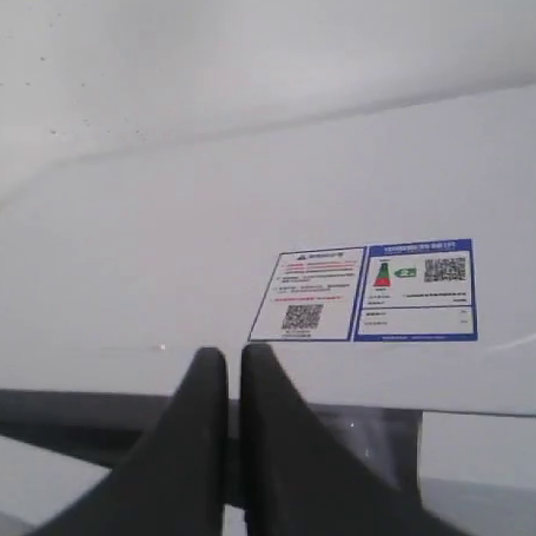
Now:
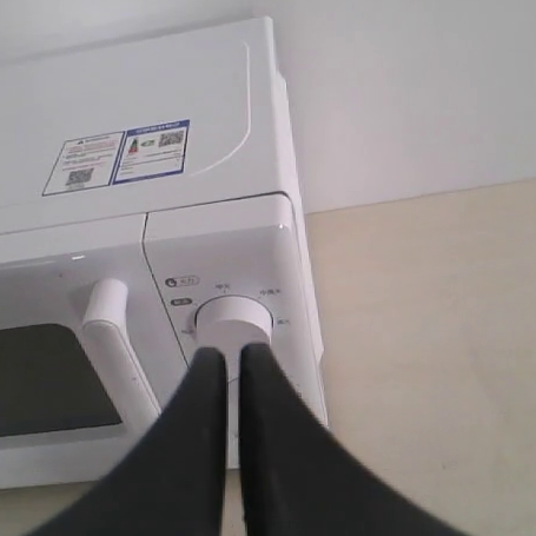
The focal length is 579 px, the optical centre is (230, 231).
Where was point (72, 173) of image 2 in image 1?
[291, 309]
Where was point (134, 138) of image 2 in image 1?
[383, 261]
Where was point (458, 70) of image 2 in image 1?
out of view
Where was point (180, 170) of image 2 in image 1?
[472, 334]
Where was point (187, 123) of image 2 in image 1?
[469, 244]
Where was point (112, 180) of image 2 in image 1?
[353, 333]
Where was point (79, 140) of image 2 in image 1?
[300, 254]
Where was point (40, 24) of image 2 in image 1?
[258, 97]
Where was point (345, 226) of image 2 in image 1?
out of view
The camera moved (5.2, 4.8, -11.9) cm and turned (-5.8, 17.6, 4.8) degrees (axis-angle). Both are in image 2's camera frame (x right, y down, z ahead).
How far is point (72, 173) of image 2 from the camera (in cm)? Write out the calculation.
Same point in image 1: (291, 309)
Lens distortion: small
Without the rotation = (291, 309) rotated by (5.8, -17.6, -4.8) degrees = (116, 252)
Disparity in y = 252 - 173 = 79 px
Pixels from centre = 252 - 231 = 21 px
Depth = (focal length · move down - pixels from centre · move ahead) / disparity = (579 · 4.8 - 21 · (-11.9)) / 79 = (2779.2 - (-249.9)) / 79 = 3029.1 / 79 = 38.3 cm
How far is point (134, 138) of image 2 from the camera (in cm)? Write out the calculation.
Same point in image 1: (383, 261)
Lens distortion: small
Without the rotation = (383, 261) rotated by (5.8, -17.6, -4.8) degrees = (201, 197)
Disparity in x = 201 - 134 = 67 px
Pixels from centre = 201 - 230 = -29 px
Depth = (focal length · move right - pixels from centre · move ahead) / disparity = (579 · 5.2 - (-29) · (-11.9)) / 67 = (3010.8 - 345.1) / 67 = 2665.7 / 67 = 39.8 cm
